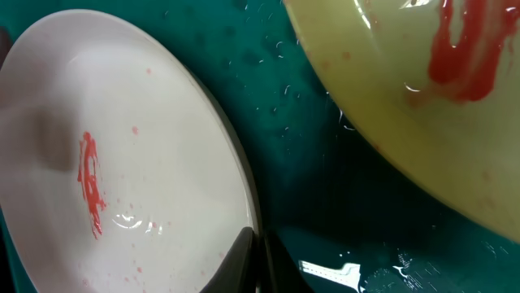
<question>With depth held fixed, what translation aligns the gripper with the cream plate at [131, 163]? Answer in a sentence.</question>
<answer>The horizontal and vertical correction to target the cream plate at [131, 163] is 68 mm left and 4 mm up.</answer>
<question>Report the distance the cream plate at [131, 163] lies ahead of the fingertips along the gripper's heading. Answer in a sentence.</question>
<answer>The forward offset of the cream plate at [131, 163] from the gripper's fingertips along the approach axis is 51 mm.</answer>
